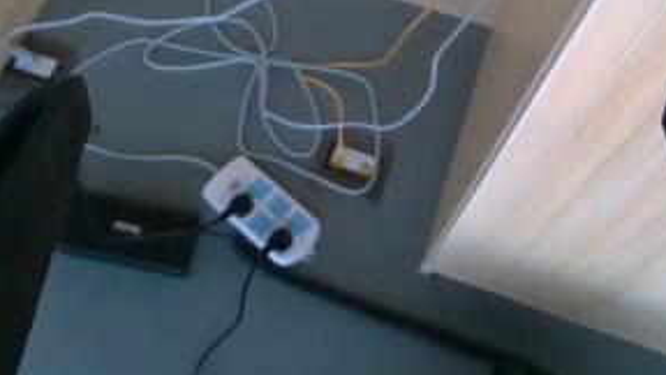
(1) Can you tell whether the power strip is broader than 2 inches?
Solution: yes
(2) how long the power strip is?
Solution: 7.2 inches, roughly.
